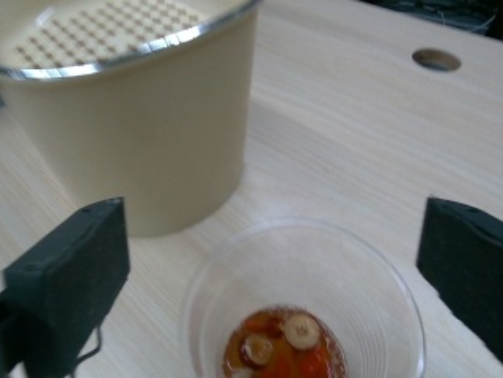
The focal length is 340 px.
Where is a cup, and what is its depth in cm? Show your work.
Location: (296, 263)
Endpoints: (186, 298), (411, 298)
Size in pixels = 411 - 186 = 225 px
True size: about 13.0 cm
Distance = focal length * true size / size in pixels = 340 * 13.0 / 225 = 19.6 cm
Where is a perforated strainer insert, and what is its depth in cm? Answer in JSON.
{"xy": [88, 35], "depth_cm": 19.8}
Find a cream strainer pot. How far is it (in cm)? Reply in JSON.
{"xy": [118, 74], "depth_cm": 13.3}
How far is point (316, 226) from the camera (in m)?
0.23
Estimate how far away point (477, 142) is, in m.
0.28
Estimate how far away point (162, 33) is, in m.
0.20
